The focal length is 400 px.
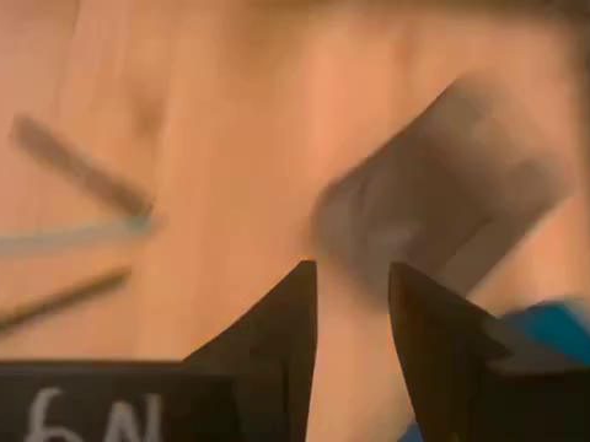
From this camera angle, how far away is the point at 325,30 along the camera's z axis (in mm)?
428

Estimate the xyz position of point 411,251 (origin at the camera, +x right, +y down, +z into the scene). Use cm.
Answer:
(11.6, 3.0, 39.3)

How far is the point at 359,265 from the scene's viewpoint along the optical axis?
1.251ft

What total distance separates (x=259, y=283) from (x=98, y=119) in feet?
0.695

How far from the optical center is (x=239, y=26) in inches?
16.21

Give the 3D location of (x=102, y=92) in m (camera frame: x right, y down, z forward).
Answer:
(-0.180, -0.121, 0.374)

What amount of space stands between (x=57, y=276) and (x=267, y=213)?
18.7cm

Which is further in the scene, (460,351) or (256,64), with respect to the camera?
(256,64)

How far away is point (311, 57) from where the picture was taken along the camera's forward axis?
0.419 m

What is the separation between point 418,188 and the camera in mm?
408

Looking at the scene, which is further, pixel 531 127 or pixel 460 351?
pixel 531 127

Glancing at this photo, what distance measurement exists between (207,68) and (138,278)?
8.43 inches

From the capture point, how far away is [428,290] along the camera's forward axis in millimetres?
83

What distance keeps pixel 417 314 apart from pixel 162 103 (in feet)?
1.189

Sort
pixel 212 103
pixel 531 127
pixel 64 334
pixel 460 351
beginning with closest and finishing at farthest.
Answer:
pixel 460 351, pixel 64 334, pixel 212 103, pixel 531 127

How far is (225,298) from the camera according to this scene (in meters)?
0.355

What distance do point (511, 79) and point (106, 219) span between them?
46.5cm

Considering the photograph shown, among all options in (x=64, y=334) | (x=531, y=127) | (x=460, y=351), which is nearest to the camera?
(x=460, y=351)

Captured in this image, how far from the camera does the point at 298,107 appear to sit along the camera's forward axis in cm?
40.4

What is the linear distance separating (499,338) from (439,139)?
39.6 cm

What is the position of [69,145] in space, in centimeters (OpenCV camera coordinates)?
(-20.3, -6.8, 36.0)

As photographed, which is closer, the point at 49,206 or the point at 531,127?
the point at 49,206

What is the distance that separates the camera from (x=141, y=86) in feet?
1.253
